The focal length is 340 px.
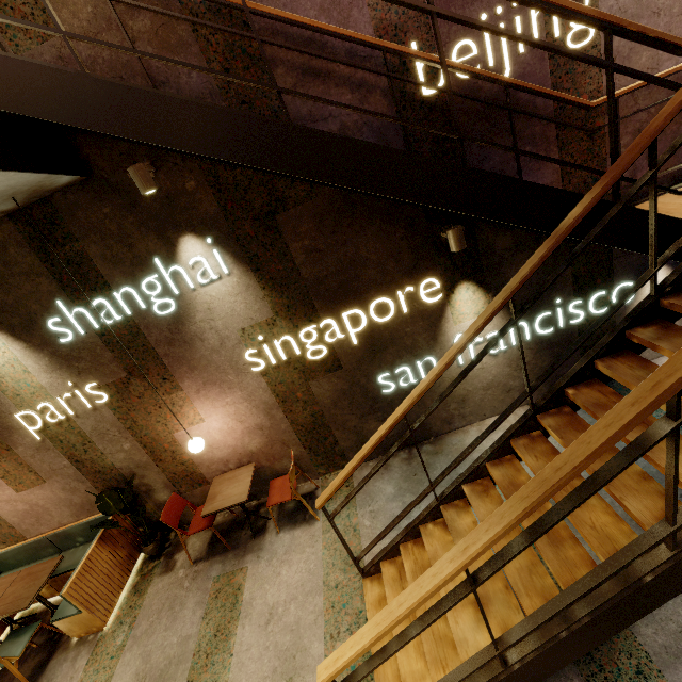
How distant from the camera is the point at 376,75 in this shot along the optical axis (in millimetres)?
3199

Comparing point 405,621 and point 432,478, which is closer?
point 405,621

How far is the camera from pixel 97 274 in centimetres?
374

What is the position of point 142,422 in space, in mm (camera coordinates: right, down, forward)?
(-2641, 1083, 4531)

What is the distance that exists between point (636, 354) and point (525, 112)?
7.97 ft

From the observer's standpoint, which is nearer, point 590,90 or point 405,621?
point 405,621

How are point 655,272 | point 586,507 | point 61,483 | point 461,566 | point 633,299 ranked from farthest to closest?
1. point 61,483
2. point 633,299
3. point 655,272
4. point 586,507
5. point 461,566

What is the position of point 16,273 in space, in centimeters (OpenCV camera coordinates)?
(-350, -73, 367)

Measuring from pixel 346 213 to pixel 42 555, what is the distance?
679 centimetres

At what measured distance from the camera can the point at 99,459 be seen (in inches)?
186

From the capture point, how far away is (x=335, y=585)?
3691 millimetres

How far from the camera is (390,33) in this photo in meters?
3.08

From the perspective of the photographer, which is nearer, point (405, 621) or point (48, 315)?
point (405, 621)

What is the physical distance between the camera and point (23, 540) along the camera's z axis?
5223 millimetres

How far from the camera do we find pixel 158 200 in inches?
137

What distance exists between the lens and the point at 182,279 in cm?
383

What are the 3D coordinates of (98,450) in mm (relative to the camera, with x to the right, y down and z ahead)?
(-3310, 1491, 4656)

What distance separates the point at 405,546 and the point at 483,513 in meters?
0.93

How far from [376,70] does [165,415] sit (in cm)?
454

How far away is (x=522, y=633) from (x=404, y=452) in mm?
3042

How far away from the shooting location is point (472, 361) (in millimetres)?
2617

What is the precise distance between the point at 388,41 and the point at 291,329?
299 cm

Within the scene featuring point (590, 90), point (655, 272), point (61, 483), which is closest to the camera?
point (655, 272)
